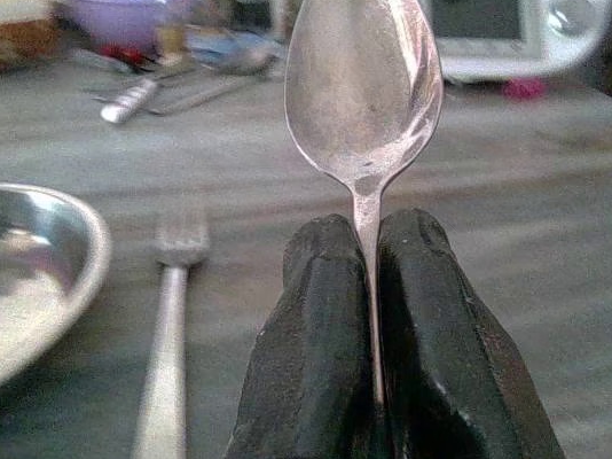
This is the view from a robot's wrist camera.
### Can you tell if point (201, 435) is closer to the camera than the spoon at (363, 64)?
No

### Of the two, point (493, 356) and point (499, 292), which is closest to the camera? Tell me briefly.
Point (493, 356), it seems.

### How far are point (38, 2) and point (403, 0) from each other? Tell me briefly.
roughly 470 millimeters

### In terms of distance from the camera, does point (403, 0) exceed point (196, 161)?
No

